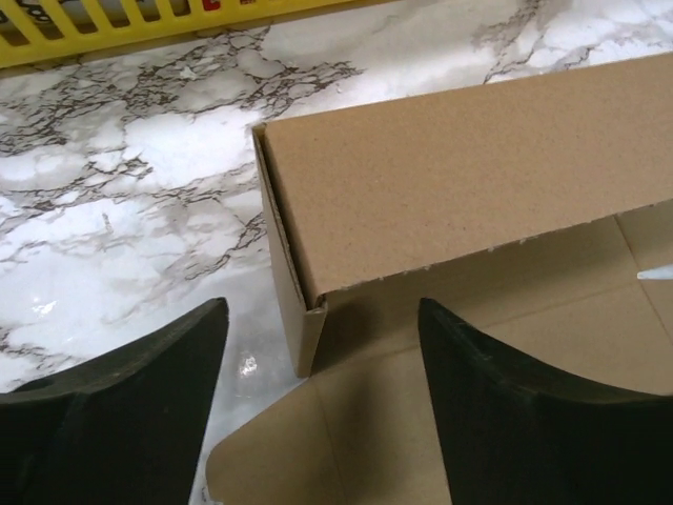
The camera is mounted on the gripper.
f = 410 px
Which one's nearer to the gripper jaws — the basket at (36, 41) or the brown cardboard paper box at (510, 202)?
the brown cardboard paper box
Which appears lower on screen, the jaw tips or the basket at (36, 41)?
the jaw tips
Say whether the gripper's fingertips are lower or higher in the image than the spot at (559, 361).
higher
